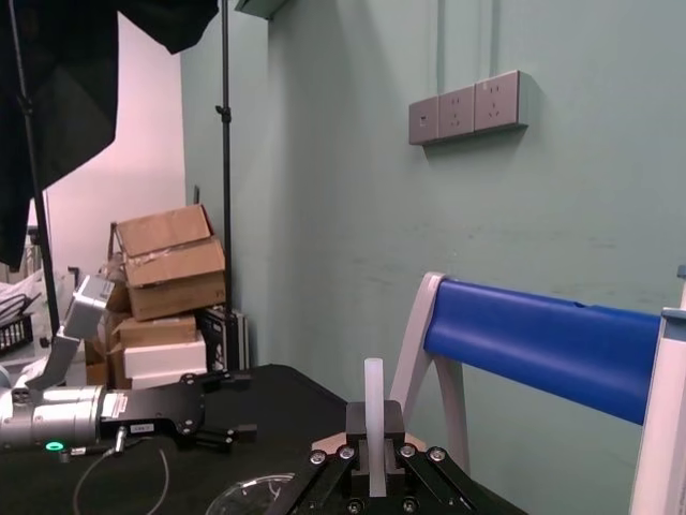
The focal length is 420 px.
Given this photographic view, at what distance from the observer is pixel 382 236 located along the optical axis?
3.507ft

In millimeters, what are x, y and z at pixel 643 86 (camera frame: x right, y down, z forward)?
(411, -247, 579)

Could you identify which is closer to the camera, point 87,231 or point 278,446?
point 278,446

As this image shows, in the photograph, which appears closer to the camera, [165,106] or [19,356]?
[19,356]

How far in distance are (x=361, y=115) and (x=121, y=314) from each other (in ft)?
5.225

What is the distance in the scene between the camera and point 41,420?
1.251ft

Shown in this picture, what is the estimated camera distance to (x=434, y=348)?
390 mm

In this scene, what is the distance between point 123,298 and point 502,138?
1.884 m

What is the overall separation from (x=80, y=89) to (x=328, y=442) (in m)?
1.186

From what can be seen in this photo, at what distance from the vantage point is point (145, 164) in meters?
2.431

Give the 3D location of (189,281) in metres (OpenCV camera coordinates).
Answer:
(-0.683, 0.075, 1.820)

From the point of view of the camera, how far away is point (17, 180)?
1058 millimetres

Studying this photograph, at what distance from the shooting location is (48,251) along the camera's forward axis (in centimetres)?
110.0

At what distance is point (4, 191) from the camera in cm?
103.4

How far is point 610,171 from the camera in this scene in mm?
621

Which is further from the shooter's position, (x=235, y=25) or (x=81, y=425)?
(x=235, y=25)

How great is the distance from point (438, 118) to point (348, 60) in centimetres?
42.7
